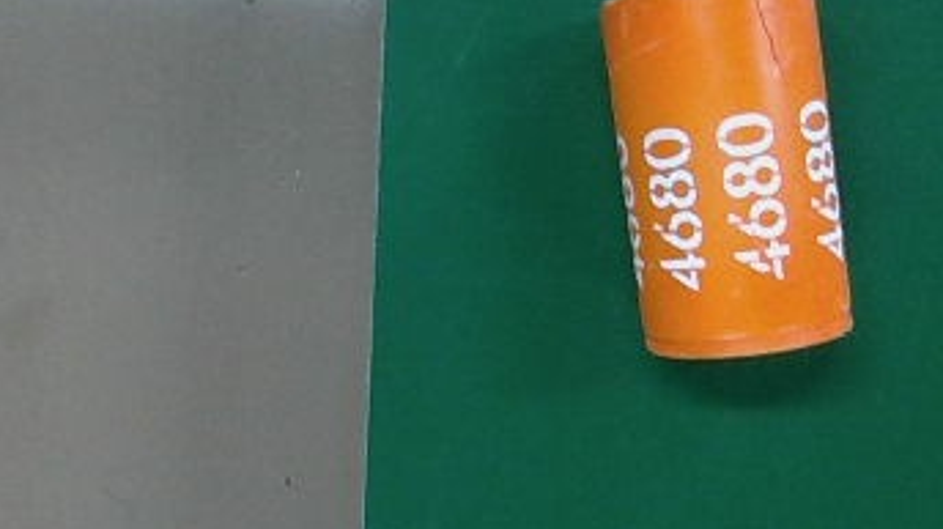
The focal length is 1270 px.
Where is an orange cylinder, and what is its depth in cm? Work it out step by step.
Position in the image: (716, 58)
Edges: (623, 176), (833, 150)
Size in the image = sqrt((833 - 623)**2 + (176 - 150)**2) = 212 px
Actual size ~ 4.6 cm
Depth = focal length * actual size / size in the image = 1270 * 4.6 / 212 = 27.6 cm
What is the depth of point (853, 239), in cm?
30.2
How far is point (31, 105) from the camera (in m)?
0.384
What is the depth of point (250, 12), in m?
0.376
